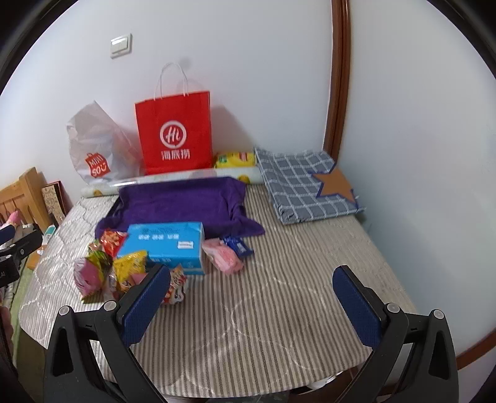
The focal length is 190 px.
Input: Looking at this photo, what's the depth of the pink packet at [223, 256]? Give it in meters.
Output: Approximately 0.306 meters
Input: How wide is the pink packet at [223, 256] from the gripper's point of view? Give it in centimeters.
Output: Approximately 3.9 centimeters
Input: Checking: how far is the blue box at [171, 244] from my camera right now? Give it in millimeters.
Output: Approximately 294 millimeters
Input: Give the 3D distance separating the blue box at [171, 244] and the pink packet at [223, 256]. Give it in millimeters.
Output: Approximately 90 millimeters
